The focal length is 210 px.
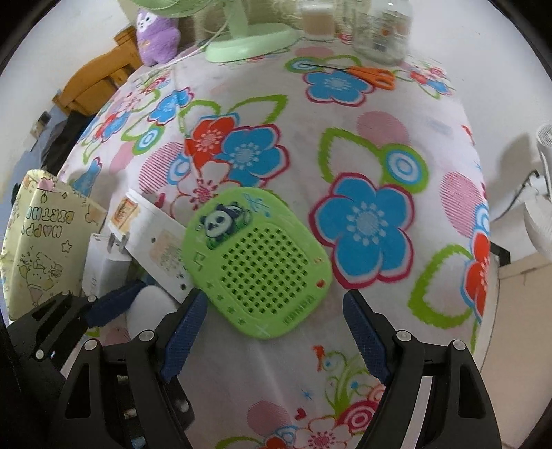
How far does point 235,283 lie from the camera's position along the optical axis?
0.392 ft

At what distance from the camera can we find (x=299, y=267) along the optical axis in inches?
4.94

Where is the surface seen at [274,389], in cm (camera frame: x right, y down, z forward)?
(0.0, 10.0, 11.4)

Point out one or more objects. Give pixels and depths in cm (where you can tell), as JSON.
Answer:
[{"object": "scissors", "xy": [373, 74], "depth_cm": 19.3}, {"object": "jar", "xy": [383, 31]}]

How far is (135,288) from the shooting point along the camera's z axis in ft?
0.437

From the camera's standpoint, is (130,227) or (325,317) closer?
(325,317)

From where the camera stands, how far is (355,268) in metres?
0.131

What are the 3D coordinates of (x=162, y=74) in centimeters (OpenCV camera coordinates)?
(-22.5, -32.5, 29.0)

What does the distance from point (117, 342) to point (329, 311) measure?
0.189 m

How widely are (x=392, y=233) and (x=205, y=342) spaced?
0.498 feet

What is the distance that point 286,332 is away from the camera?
0.118 metres

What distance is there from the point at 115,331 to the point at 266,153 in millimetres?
216

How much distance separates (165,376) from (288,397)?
9.0 cm

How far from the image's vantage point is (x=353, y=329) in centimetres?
9.7

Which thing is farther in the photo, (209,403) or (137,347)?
(209,403)

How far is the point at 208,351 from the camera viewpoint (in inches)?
5.05

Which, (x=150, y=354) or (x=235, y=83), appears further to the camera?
(x=235, y=83)

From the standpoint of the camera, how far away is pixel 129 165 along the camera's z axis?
0.667ft
